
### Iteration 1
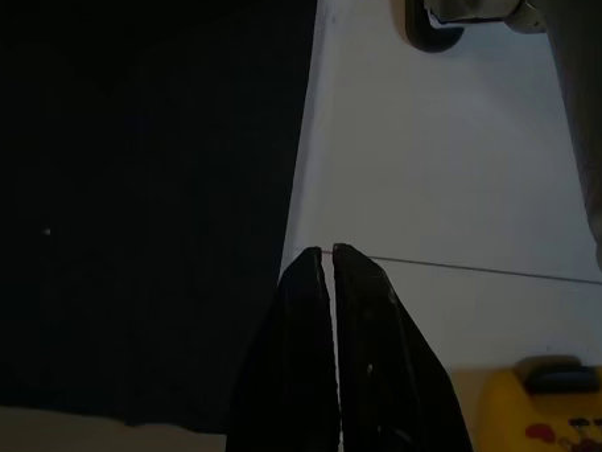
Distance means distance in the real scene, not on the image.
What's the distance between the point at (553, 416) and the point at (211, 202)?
Estimated: 0.531 metres.

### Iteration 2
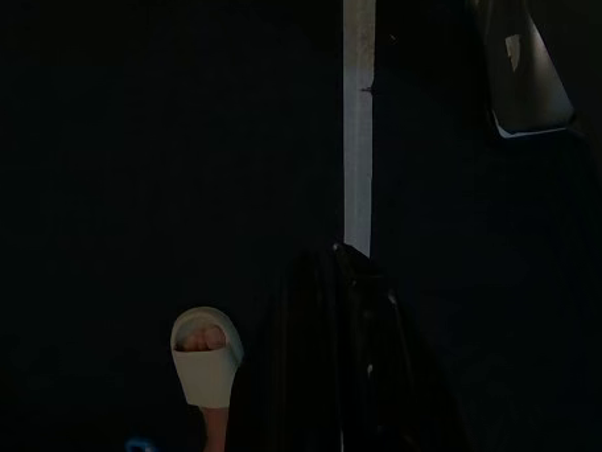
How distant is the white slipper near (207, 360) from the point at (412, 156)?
Just about 0.408 metres.
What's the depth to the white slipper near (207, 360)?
About 0.749 metres from the camera.
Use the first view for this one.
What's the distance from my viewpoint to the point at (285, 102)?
It's about 0.609 metres away.

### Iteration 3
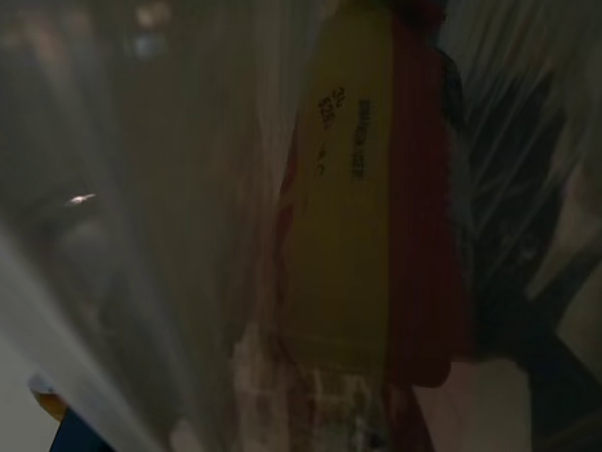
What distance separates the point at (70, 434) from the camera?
I'd say 0.068 metres.
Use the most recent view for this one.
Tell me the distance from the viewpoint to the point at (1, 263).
Roughly 0.173 metres from the viewpoint.

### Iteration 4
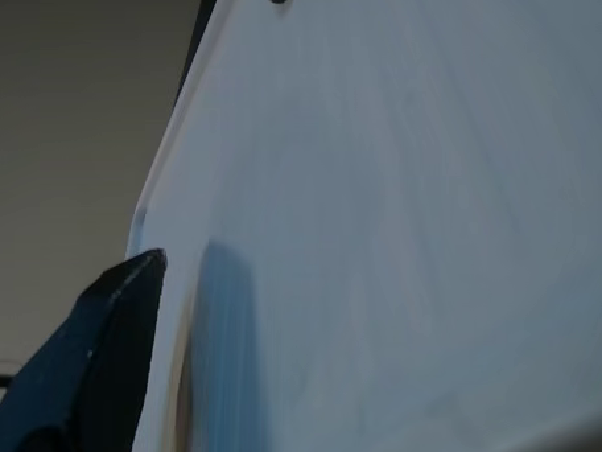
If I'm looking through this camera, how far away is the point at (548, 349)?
0.063 metres from the camera.
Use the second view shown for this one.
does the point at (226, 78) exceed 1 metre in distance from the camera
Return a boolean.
False
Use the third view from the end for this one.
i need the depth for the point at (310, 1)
0.536 metres, roughly.
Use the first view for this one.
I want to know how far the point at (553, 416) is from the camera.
Somewhere near 0.701 metres.
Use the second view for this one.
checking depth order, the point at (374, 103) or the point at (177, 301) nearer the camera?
I'd say the point at (374, 103).
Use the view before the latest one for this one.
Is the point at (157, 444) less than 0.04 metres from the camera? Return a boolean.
False
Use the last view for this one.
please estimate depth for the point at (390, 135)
Its depth is about 0.077 metres.
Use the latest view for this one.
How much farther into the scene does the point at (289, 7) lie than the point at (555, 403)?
About 0.080 metres.
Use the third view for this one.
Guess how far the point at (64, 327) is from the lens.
That's 0.152 metres.
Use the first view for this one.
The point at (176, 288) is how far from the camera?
Close to 0.691 metres.
